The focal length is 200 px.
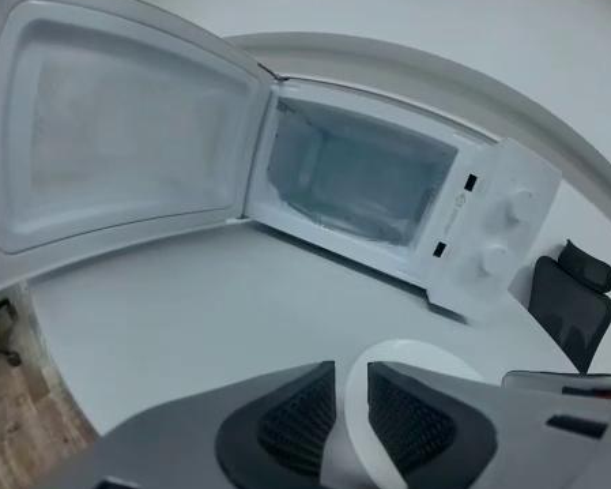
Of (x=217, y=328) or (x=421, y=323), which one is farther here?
(x=421, y=323)

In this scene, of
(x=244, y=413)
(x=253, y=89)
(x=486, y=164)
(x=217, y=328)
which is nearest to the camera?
(x=244, y=413)

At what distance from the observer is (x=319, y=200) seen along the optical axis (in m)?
0.537

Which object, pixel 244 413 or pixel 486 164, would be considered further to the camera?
pixel 486 164

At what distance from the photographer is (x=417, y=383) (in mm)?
68

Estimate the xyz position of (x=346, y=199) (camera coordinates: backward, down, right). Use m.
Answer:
(-0.541, -0.122, 0.106)

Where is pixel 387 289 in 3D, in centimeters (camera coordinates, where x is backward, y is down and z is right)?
(-28.6, 6.7, 12.1)

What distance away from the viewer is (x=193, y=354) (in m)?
0.136

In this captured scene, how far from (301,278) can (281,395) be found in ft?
0.640

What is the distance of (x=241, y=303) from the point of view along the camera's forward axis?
7.83 inches

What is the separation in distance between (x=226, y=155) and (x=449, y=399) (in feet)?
1.120

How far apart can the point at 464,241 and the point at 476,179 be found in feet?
0.292

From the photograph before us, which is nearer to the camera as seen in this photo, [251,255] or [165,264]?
[165,264]

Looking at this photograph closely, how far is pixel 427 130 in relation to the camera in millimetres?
221

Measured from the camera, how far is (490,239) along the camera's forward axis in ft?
0.616

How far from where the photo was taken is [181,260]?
0.781 feet

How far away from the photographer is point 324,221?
35.0 centimetres

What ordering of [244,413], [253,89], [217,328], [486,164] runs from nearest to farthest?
[244,413], [217,328], [486,164], [253,89]

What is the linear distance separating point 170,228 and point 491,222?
39.9cm

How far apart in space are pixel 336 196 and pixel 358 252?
0.284m

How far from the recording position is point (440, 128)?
8.39 inches

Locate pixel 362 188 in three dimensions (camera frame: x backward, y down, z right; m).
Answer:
(-0.519, -0.149, 0.145)

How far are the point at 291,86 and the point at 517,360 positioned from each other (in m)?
0.534
